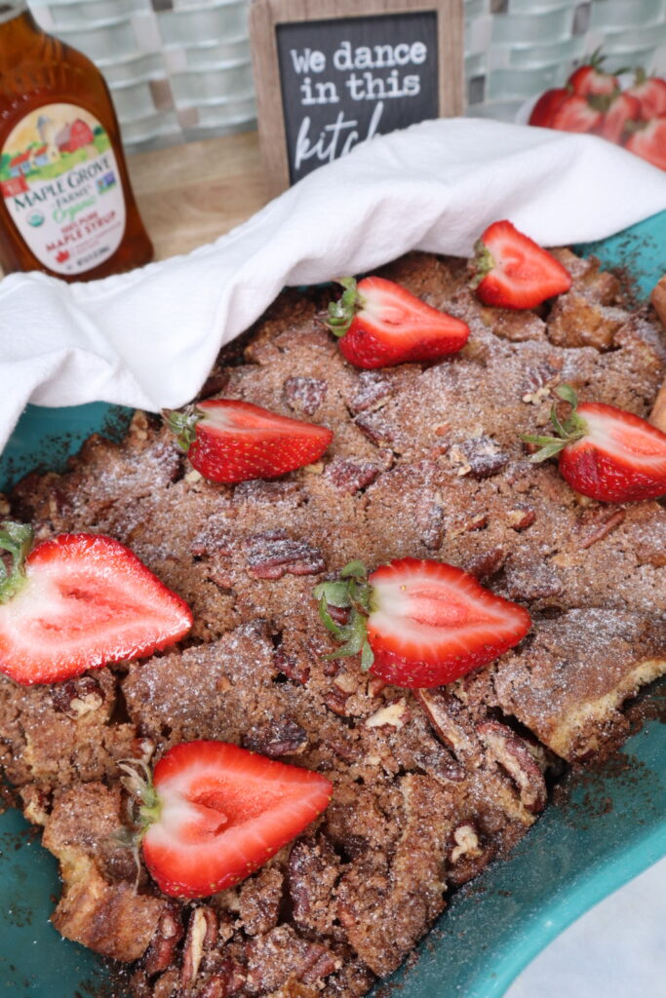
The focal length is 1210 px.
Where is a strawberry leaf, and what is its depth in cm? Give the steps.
Position in the image: (343, 307)
Edges: (334, 335), (354, 279)
Apparent span = √((354 − 334)² + (335 − 279)²) = 59 px
Real span ≈ 1.7 cm
Depth = focal length × real span ÷ apparent span = 1210 × 1.7 ÷ 59 = 34.9 cm
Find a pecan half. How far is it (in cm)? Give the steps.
Position in the image: (515, 762)
Edges: (487, 720), (544, 806)
Apparent span = √((544 − 487)² + (806 − 720)²) = 103 px
Real span ≈ 2.5 cm
Depth = focal length × real span ÷ apparent span = 1210 × 2.5 ÷ 103 = 29.4 cm
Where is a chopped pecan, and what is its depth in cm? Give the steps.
Position in the image: (313, 883)
Edges: (311, 839), (316, 931)
Apparent span = √((316 − 311)² + (931 − 839)²) = 92 px
Real span ≈ 2.1 cm
Depth = focal length × real span ÷ apparent span = 1210 × 2.1 ÷ 92 = 27.6 cm
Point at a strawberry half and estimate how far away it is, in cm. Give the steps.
Position in the image: (418, 620)
Edges: (321, 608), (525, 633)
Apparent span = √((525 − 321)² + (633 − 608)²) = 206 px
Real span ≈ 4.8 cm
Depth = focal length × real span ÷ apparent span = 1210 × 4.8 ÷ 206 = 28.2 cm
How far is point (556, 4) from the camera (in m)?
0.498
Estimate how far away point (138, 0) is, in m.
0.454
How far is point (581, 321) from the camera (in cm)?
36.7
